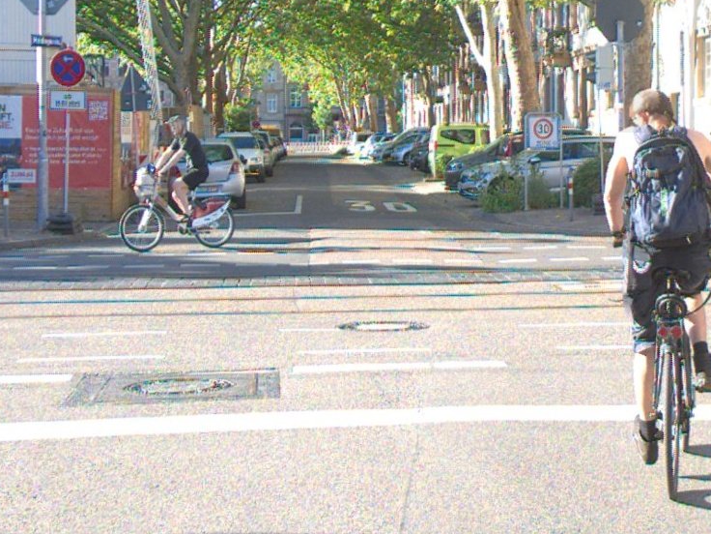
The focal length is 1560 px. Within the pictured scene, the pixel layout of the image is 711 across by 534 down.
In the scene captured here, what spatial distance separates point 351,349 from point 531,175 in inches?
917

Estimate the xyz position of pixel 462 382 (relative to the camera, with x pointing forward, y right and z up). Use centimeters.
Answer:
(1018, 70, -71)

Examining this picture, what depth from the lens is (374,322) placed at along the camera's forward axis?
1367 cm

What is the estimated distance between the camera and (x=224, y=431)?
8756mm

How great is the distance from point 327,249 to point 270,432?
14910 millimetres

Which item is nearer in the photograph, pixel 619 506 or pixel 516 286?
pixel 619 506

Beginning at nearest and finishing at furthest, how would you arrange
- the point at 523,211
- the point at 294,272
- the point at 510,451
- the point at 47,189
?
the point at 510,451
the point at 294,272
the point at 47,189
the point at 523,211

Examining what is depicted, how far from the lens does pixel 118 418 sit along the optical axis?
9.29 metres

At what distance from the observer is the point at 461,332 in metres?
12.8

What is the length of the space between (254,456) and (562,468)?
165cm

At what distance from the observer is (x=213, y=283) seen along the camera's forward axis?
18263 millimetres

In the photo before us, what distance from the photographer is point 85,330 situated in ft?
44.4

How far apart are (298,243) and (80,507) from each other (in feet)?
57.9

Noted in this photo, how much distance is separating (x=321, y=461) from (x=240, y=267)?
41.5ft

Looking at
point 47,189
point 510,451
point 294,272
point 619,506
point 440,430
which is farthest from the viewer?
point 47,189

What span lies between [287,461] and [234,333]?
16.9 feet

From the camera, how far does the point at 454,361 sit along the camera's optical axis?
1124cm

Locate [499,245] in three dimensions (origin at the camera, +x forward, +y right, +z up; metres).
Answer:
(23.80, 2.20, 0.31)

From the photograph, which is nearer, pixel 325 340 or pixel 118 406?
pixel 118 406

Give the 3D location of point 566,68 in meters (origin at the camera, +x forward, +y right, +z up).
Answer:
(64.13, 8.77, 7.84)

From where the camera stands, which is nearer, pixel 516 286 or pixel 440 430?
pixel 440 430

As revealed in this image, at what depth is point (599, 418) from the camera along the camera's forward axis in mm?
8871

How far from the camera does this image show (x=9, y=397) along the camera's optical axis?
10.2 m
